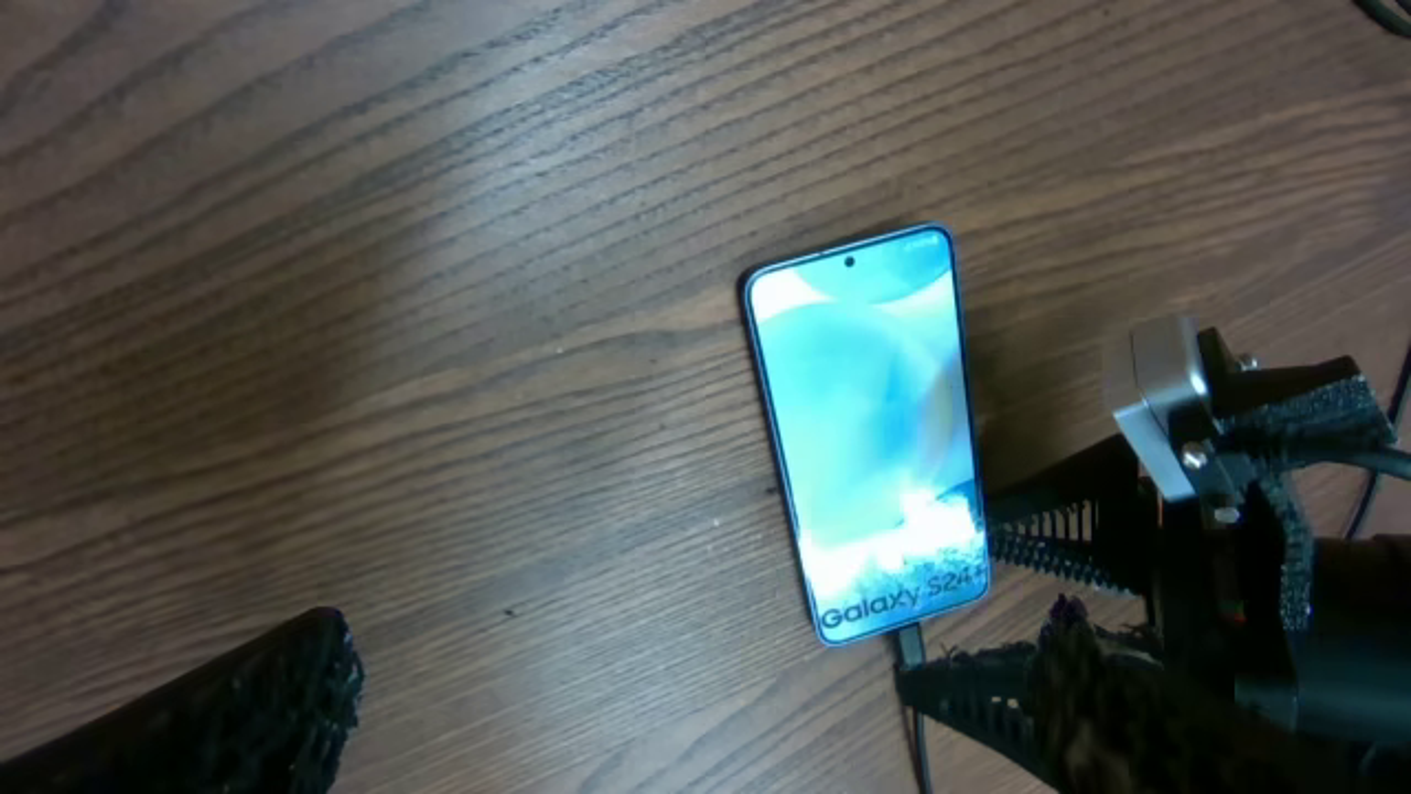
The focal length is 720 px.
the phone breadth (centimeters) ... 7.5
